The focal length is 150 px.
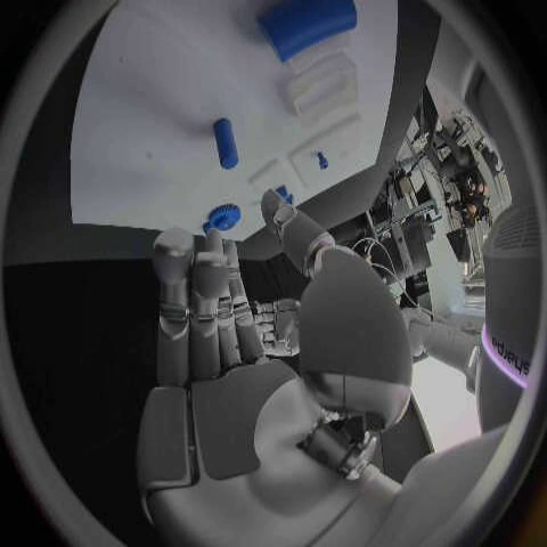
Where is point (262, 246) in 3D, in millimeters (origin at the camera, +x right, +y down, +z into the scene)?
(-28, -87, 624)

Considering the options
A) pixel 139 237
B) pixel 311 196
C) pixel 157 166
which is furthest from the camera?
pixel 311 196

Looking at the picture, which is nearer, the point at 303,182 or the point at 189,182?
the point at 189,182

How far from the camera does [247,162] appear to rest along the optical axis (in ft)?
0.599

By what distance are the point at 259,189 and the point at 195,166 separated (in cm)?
12.2

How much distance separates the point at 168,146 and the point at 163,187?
55 millimetres

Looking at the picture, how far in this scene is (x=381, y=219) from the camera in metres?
1.266

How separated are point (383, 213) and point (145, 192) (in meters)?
1.733

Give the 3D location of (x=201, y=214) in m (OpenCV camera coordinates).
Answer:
(-0.121, -0.082, 0.245)

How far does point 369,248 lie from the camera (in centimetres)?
106.5

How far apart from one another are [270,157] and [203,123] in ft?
0.342

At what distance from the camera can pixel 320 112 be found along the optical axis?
0.134 m

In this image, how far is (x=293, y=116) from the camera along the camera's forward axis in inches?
5.33

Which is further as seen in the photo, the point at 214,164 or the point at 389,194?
the point at 389,194

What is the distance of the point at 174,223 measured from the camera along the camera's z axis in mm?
230

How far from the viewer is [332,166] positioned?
0.240m

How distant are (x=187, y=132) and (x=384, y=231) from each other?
4.832 feet

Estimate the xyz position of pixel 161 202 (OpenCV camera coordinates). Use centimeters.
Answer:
(-14.7, -7.7, 16.8)

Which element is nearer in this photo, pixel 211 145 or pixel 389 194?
pixel 211 145

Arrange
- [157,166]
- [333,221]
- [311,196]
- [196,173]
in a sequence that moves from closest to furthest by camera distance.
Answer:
[157,166]
[196,173]
[311,196]
[333,221]

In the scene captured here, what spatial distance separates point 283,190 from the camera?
0.243m

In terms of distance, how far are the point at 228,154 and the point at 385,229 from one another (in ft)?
4.668

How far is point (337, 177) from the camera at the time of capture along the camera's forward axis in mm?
282
